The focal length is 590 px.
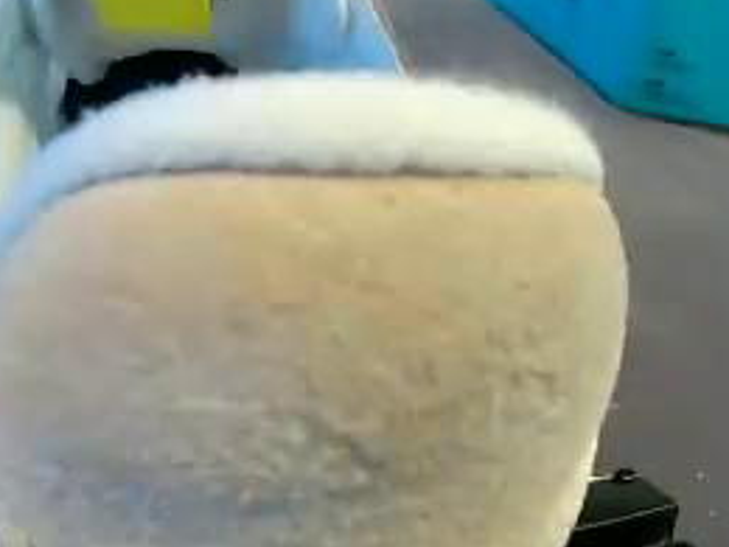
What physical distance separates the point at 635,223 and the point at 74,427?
0.858ft

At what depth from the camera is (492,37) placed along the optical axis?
43.4cm

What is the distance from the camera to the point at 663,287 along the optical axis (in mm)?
222

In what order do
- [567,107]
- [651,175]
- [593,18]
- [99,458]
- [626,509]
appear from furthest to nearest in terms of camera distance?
[593,18]
[567,107]
[651,175]
[626,509]
[99,458]

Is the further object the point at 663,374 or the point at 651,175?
the point at 651,175

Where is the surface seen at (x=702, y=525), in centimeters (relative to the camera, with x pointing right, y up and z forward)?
(10.1, -7.3, 14.0)

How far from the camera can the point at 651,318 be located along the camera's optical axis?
0.678ft

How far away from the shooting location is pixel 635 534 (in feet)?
0.241

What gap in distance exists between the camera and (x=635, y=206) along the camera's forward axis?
0.877ft

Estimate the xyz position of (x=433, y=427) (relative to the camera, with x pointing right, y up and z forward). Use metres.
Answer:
(0.006, -0.013, 0.050)

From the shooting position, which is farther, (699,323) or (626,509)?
(699,323)

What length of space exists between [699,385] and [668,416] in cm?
2.4

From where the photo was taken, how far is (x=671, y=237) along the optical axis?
253mm

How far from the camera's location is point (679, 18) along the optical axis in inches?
12.54

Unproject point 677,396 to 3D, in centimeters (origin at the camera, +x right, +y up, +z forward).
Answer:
(10.7, -4.2, 17.7)

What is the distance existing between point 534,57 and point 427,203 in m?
0.417

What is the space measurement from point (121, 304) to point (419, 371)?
25mm

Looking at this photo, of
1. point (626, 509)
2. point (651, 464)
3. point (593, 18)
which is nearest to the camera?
point (626, 509)

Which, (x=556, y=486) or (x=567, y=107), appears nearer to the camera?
(x=556, y=486)

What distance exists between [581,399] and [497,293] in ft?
0.052

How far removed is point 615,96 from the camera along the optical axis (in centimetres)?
36.2

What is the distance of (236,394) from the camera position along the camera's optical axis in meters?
0.046

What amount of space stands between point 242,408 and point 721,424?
18.6 cm
